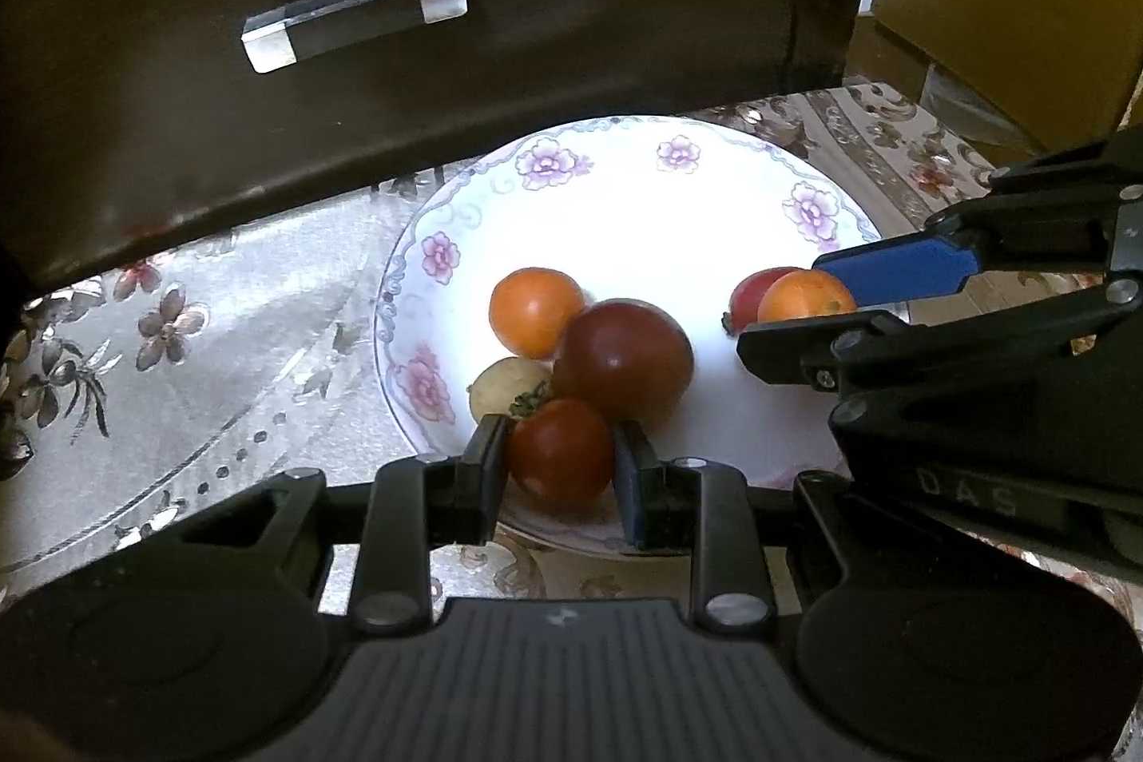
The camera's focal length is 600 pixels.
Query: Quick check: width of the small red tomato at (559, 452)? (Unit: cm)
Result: Edge to edge, the small red tomato at (559, 452) spans 2.6cm.
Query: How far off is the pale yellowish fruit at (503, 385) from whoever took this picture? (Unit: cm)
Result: The depth of the pale yellowish fruit at (503, 385) is 16.6cm.
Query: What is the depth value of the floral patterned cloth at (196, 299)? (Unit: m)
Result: The range from the camera to the floral patterned cloth at (196, 299) is 0.232m.
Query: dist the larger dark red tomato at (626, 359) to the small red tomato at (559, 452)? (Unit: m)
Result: The Euclidean distance from the larger dark red tomato at (626, 359) to the small red tomato at (559, 452) measures 0.034m.
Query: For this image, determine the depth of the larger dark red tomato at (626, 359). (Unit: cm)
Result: Looking through the camera, the larger dark red tomato at (626, 359) is about 15.8cm away.
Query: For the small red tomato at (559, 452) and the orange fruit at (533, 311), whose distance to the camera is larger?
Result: Of the small red tomato at (559, 452) and the orange fruit at (533, 311), the one with the larger depth is the orange fruit.
